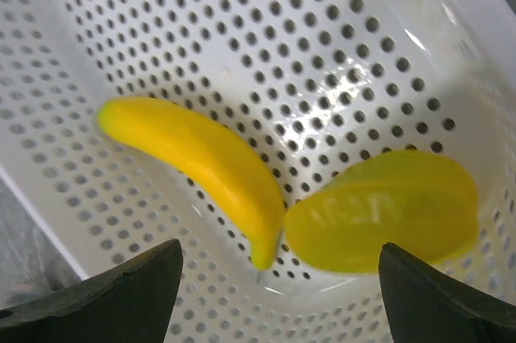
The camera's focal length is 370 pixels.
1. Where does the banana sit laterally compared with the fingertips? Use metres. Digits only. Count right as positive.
-0.046
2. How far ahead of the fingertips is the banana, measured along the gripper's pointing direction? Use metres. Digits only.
0.070
